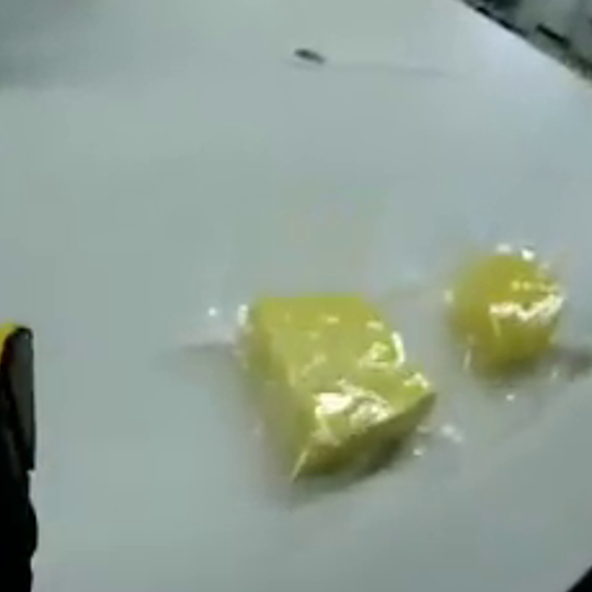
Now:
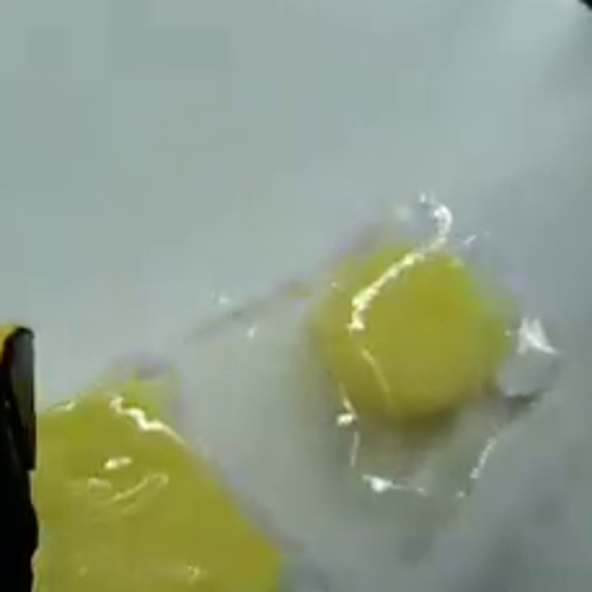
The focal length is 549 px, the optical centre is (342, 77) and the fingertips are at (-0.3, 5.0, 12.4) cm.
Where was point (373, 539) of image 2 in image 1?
[485, 418]
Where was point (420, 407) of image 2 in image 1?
[511, 353]
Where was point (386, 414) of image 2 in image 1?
[490, 354]
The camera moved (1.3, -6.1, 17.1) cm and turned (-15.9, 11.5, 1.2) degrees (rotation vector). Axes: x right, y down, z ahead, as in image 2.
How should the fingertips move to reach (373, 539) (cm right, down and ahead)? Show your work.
Match in image 1: (485, 418)
Lens distortion: too large to triangulate
Depth ≈ 15.3 cm
Right of the camera ≈ 1.2 cm
Down from the camera ≈ 17.5 cm
From the fingertips = (right, down, depth) - fingertips = (1.2, 17.5, 15.3) - (-0.3, 5.0, 12.4) = (1.5, 12.5, 2.9) cm
Is that point where the fingertips would close? no
